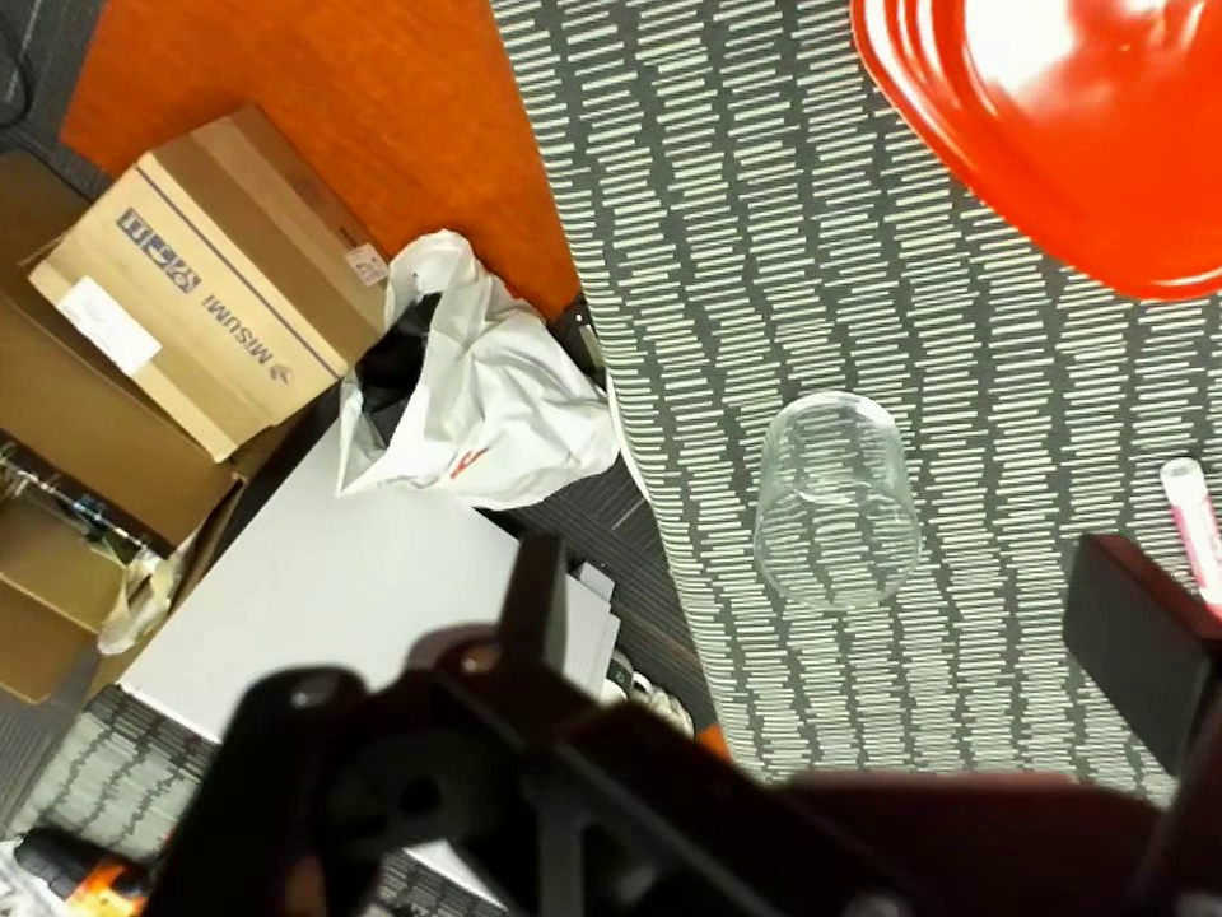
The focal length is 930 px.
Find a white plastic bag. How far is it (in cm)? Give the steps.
Position in the image: (504, 434)
Opposite edges: (472, 505), (495, 278)
Apparent size = √((495 − 472)² + (505 − 278)²) = 228 px
Physical size ≈ 27.6 cm
Depth = focal length × physical size / apparent size = 930 × 27.6 / 228 = 112.6 cm
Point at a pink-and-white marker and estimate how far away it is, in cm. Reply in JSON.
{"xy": [1183, 473], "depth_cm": 49.0}
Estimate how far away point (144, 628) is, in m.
1.027
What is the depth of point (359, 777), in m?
0.104
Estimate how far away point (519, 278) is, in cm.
110.6
